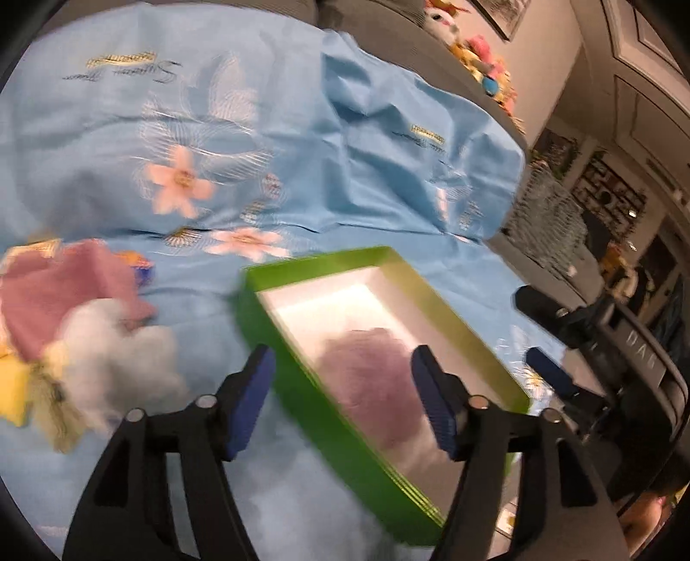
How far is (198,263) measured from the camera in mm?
282

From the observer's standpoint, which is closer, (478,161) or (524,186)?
(478,161)

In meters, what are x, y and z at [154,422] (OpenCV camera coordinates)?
(-0.062, 0.045, 0.060)

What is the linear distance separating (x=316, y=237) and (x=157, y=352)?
296 mm

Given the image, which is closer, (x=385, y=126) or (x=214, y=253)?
(x=214, y=253)

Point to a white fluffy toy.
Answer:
[115, 354]

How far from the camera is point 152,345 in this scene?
7.47 inches

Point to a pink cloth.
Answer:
(64, 297)

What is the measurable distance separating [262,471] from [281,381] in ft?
0.250

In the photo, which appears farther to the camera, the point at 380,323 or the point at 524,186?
the point at 524,186

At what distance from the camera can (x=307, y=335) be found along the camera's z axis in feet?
0.875

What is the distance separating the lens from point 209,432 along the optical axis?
0.062m

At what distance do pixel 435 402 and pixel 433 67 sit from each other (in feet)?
2.579

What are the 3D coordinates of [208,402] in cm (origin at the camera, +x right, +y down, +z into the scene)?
(-4.5, 3.9, 7.1)

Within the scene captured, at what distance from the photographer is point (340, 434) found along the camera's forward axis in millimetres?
147

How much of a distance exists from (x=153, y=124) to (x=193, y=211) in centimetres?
12.7

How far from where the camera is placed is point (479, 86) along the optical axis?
0.665m

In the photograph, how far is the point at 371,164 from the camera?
0.440 metres

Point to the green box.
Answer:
(276, 310)

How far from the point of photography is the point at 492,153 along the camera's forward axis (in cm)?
49.3

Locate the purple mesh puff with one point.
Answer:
(370, 380)
